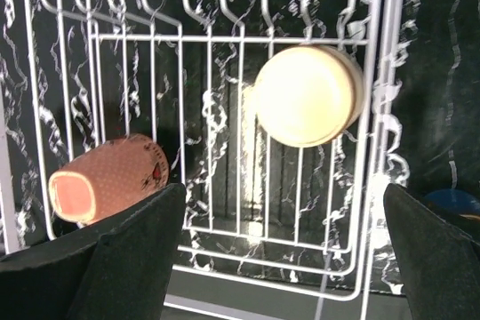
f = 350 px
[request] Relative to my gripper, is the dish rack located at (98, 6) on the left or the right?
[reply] Left
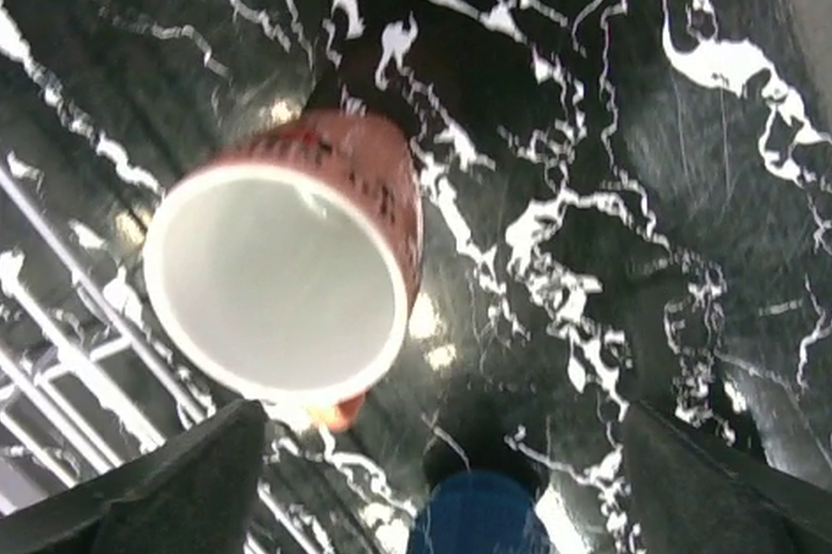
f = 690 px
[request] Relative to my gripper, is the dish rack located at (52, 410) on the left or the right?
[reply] Left
